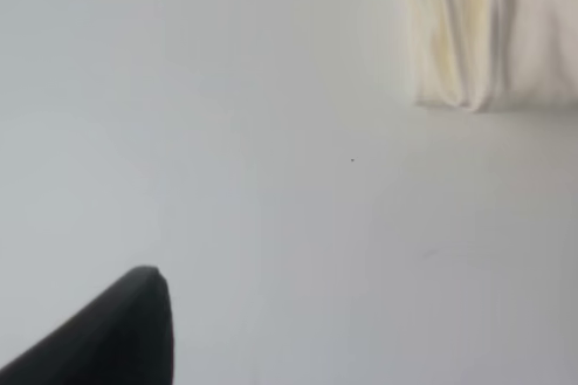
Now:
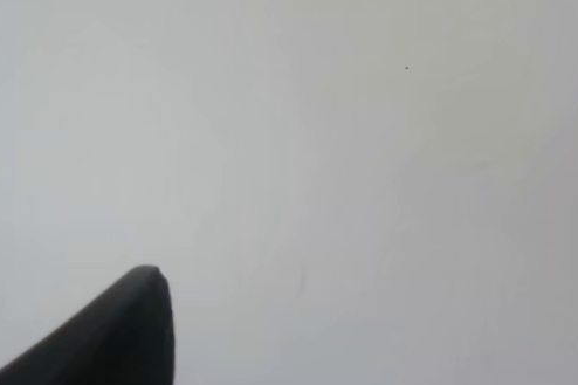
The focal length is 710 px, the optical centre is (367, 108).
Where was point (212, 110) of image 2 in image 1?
[156, 206]
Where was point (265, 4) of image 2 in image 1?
[207, 97]
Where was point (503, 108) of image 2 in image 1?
[446, 191]
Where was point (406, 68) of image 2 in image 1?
[349, 156]
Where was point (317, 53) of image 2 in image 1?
[261, 144]
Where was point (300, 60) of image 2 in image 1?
[244, 152]
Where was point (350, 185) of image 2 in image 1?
[298, 276]
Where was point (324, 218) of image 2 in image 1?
[273, 312]
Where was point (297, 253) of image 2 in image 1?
[246, 350]
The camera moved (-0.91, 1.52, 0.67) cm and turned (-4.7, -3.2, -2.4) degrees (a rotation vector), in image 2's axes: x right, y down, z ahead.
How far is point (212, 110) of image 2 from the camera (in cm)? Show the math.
In image 1: (156, 206)
Lens distortion: small
Without the rotation = (156, 206) rotated by (4.7, 3.2, 2.4) degrees = (197, 138)
Disparity in y = 138 - 110 = 28 px
Pixels from centre = 138 - 108 = 30 px
Depth = (focal length * move down - pixels from centre * move ahead) / disparity = (710 * 1.52 - 30 * 0.67) / 28 = (1079.2 - 20.1) / 28 = 1059.1 / 28 = 37.8 cm
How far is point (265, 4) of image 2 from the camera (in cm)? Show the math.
In image 1: (207, 97)
Lens distortion: small
Without the rotation = (207, 97) rotated by (4.7, 3.2, 2.4) degrees = (249, 33)
Disparity in y = 33 - 4 = 29 px
Pixels from centre = 33 - 108 = -75 px
Depth = (focal length * move down - pixels from centre * move ahead) / disparity = (710 * 1.52 - (-75) * 0.67) / 29 = (1079.2 - (-50.25)) / 29 = 1129.45 / 29 = 38.9 cm
